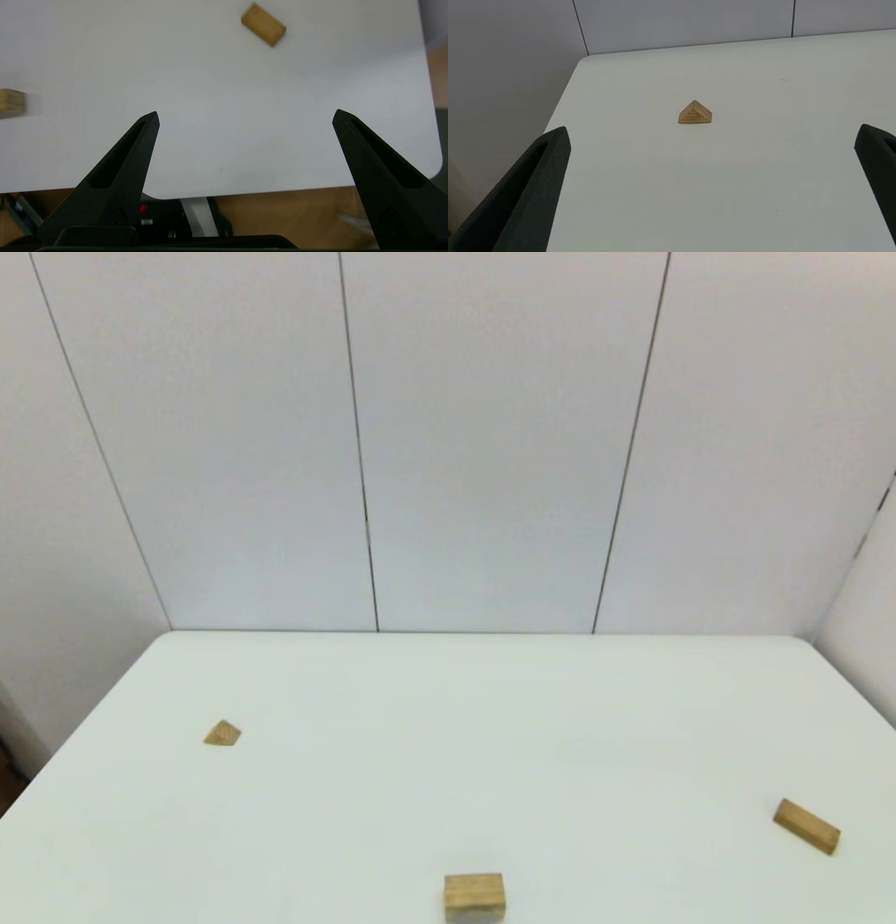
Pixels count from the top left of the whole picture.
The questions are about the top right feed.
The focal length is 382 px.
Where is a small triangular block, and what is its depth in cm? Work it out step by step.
Pixel: (695, 113)
Edge pixels: (681, 111), (710, 111)
Size in pixels = 710 - 681 = 29 px
Physical size ≈ 4.2 cm
Depth = focal length * physical size / size in pixels = 382 * 4.2 / 29 = 55.3 cm
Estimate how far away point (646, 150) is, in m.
0.505
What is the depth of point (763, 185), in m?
0.441
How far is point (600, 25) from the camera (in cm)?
71.2
